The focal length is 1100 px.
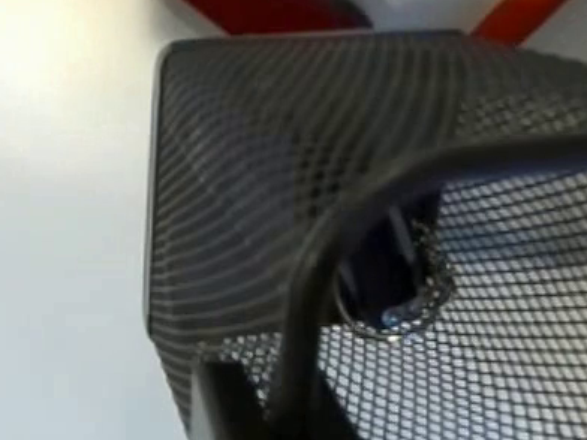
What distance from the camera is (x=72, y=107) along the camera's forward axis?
29.8cm

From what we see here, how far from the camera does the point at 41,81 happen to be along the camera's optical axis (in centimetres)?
29.5

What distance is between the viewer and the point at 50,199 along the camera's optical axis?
0.306m

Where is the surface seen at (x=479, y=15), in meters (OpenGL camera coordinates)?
(0.045, 0.051, -0.300)

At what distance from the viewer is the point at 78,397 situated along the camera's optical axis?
0.326 m

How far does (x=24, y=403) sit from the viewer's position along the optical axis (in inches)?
12.80

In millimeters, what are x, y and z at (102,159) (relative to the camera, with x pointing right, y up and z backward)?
(-53, 17, -303)

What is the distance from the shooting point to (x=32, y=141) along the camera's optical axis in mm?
300

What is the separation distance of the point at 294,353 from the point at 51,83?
170mm

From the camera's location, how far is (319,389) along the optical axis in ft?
0.515

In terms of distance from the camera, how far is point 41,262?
0.311 m

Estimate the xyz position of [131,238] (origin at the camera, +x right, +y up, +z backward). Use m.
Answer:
(-0.046, -0.005, -0.311)

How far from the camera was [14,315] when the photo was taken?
0.316m
